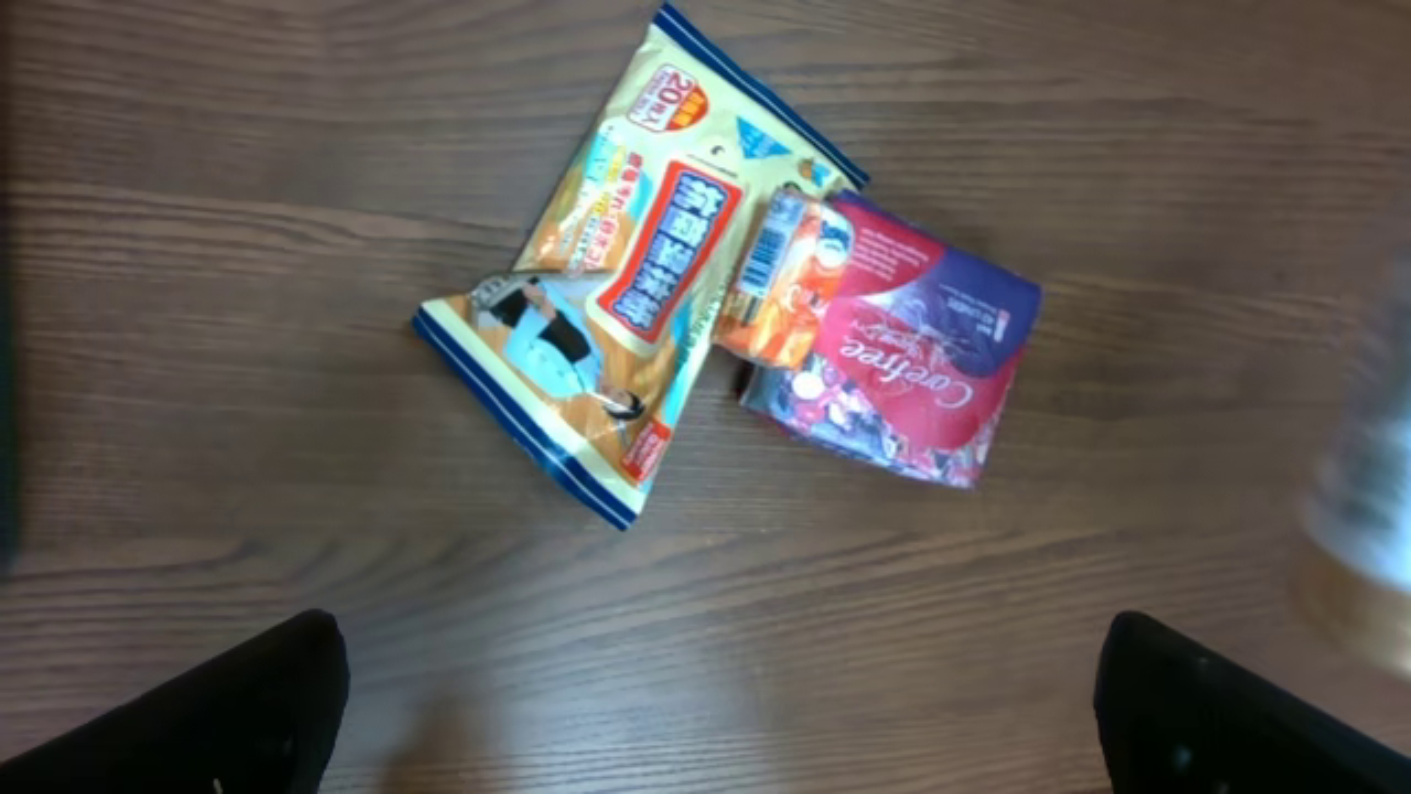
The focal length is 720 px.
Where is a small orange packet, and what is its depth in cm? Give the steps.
Location: (796, 261)
Opposite edges: (753, 359), (820, 201)
Span in the image = √((820 - 753)² + (359 - 201)²) = 172 px
Real span ≈ 7.4 cm
Distance from the camera = focal length × real span / span in the image = 720 × 7.4 / 172 = 31.0 cm
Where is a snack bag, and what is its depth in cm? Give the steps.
Location: (576, 338)
Opposite edges: (512, 433), (777, 100)
Span in the image = √((777 - 512)² + (433 - 100)²) = 426 px
Real span ≈ 21.6 cm
Distance from the camera = focal length × real span / span in the image = 720 × 21.6 / 426 = 36.5 cm
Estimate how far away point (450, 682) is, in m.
0.377
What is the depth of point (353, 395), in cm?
35.2
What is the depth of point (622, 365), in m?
0.341
